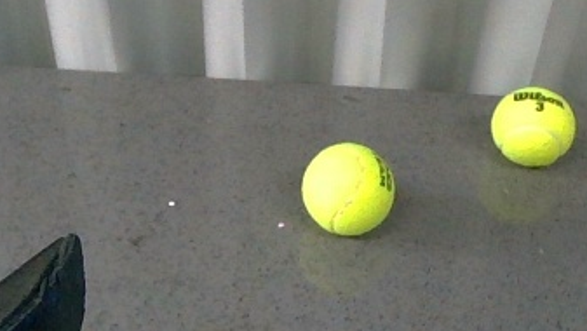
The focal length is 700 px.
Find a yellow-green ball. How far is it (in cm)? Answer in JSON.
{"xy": [533, 117], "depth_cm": 57.4}
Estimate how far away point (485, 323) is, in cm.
44.7
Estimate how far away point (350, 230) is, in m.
0.495
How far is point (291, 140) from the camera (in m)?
0.620
